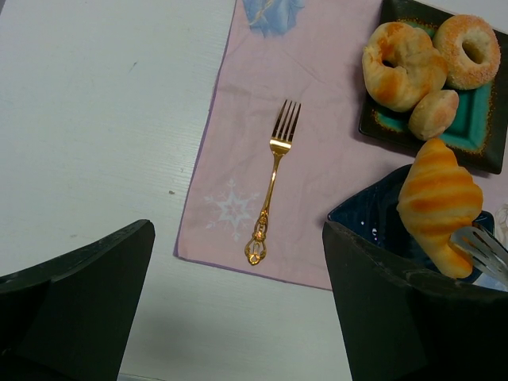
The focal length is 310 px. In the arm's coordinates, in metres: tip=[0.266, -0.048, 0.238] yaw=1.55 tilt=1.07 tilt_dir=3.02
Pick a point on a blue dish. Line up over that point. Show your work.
Blue dish: pixel (369, 213)
Where the gripper would land: (211, 241)
Error right in the image ≈ 0.184 m
Error up in the image ≈ 0.033 m
Image right, in the arm's axes = (cos(yaw), sin(yaw)) = (cos(1.55), sin(1.55)) = (0.021, 1.000)
Image up, in the arm's axes = (-sin(yaw), cos(yaw)) = (-1.000, 0.021)
Move = error right * image right + error up * image up = 0.184 * (0.021, 1.000) + 0.033 * (-1.000, 0.021) = (-0.029, 0.185) m
Target = tip + move = (0.266, -0.048) + (-0.029, 0.185) = (0.237, 0.137) m
Distance to move = sqrt((-0.029)^2 + 0.185^2) = 0.187 m
Lined up to begin with (within 0.02 m)? 0.187 >= 0.02, so no
